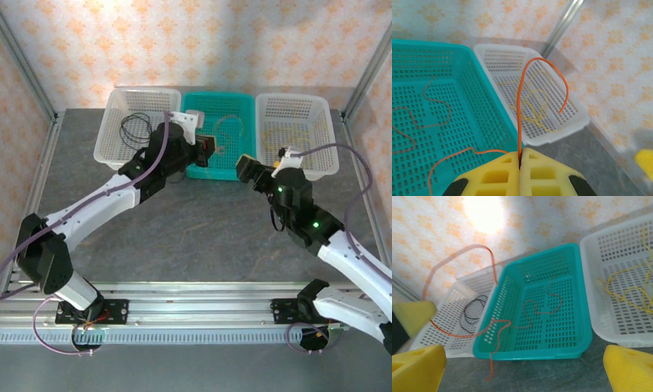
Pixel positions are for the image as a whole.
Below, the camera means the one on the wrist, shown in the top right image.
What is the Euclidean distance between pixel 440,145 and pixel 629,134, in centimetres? The distance is about 61.6 centimetres.
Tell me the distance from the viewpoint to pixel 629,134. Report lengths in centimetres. Around 57.8 centimetres.
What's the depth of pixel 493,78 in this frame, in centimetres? Approximately 56.2 centimetres.
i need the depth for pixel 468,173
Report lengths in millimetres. 66 millimetres.
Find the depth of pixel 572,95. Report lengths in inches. It's roughly 20.4 inches from the lens.
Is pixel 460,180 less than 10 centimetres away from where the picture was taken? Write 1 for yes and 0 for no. 1
